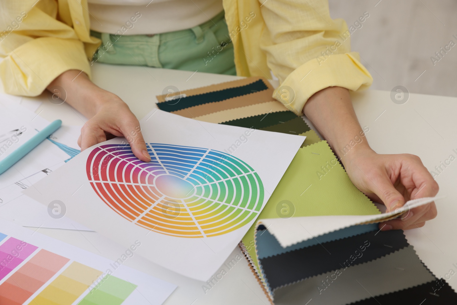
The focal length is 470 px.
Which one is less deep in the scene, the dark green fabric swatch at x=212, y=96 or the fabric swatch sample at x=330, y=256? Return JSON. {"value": "fabric swatch sample"}
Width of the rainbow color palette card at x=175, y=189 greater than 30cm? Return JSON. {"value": false}
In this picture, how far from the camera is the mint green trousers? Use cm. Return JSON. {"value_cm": 71.1}
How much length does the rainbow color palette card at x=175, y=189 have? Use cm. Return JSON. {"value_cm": 27.7}
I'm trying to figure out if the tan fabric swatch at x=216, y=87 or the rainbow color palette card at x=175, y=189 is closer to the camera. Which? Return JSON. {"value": "rainbow color palette card"}
